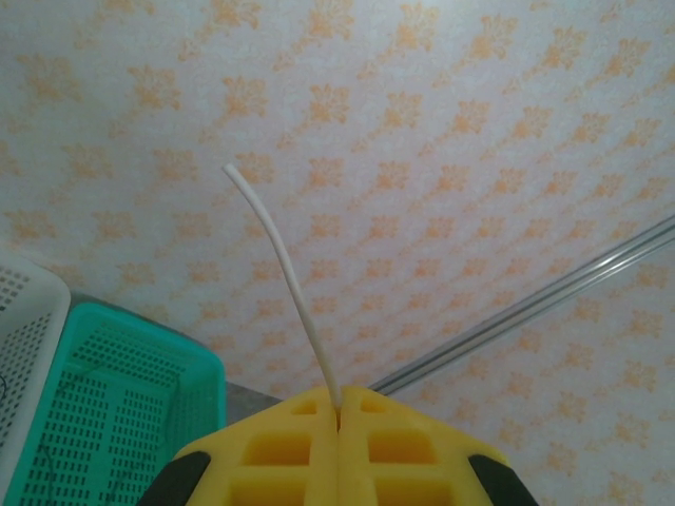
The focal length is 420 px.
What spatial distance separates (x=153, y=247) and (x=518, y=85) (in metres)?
0.524

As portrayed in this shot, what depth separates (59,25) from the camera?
1.232ft

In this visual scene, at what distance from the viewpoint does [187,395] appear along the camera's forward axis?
69.6 cm

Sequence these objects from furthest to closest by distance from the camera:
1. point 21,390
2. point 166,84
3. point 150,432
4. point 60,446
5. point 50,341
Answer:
point 150,432
point 60,446
point 50,341
point 21,390
point 166,84

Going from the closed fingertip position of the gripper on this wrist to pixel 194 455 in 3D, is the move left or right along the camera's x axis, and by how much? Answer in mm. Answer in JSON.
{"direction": "left", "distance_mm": 23}

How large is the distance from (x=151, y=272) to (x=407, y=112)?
424 millimetres

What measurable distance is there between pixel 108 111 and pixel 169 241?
19.4cm

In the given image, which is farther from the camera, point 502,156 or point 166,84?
point 502,156

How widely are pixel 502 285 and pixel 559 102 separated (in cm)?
38.0

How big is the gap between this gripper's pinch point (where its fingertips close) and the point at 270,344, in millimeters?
729

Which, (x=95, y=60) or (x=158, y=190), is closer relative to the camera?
(x=95, y=60)

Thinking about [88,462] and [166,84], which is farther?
[88,462]

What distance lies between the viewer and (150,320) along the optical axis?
0.683 metres

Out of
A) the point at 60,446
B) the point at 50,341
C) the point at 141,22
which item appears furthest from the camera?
the point at 60,446

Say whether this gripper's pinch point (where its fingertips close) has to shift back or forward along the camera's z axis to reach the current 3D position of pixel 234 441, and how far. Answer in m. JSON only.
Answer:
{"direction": "back", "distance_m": 0.026}

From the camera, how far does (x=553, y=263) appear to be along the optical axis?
795mm

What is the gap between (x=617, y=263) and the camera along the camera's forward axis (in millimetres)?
790

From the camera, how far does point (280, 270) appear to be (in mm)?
661

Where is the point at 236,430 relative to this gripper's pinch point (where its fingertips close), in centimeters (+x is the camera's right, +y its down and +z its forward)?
(-1.8, -0.4, -2.2)

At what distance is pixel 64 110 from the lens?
0.427 meters

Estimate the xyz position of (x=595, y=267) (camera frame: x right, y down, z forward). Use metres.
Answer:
(0.511, 0.026, 0.799)

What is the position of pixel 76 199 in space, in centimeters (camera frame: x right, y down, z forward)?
(-31.1, -6.6, 50.0)

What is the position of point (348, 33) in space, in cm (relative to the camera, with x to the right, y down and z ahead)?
(1.7, -23.0, 43.0)

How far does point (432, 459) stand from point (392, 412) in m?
0.013

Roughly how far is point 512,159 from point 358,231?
0.804 feet

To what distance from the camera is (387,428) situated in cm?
7.2

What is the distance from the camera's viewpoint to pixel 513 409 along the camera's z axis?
810 mm
